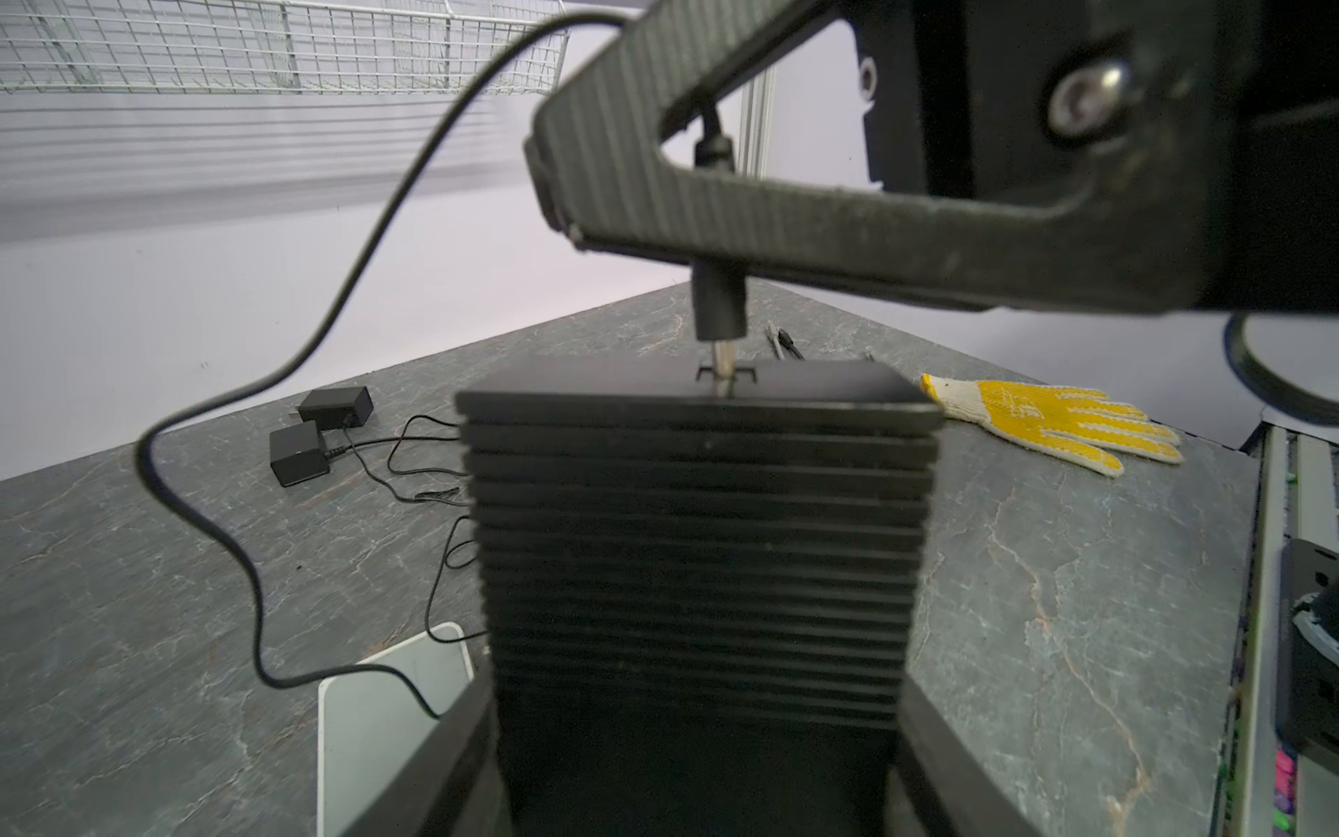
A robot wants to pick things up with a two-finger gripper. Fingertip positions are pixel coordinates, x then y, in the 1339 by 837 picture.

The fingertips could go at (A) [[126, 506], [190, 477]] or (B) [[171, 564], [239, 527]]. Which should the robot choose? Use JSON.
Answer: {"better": "A", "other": "off_balance"}

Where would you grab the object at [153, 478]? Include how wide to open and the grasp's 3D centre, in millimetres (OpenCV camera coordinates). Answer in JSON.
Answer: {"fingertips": [[141, 515], [199, 490]], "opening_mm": 34, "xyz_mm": [-399, 67, 371]}

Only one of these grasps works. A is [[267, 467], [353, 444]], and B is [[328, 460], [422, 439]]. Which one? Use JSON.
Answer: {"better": "A", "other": "finger_hits_object"}

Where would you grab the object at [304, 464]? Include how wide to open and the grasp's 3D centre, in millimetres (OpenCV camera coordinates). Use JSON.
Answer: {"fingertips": [[264, 475], [353, 442]], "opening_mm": 66, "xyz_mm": [-322, 38, 413]}

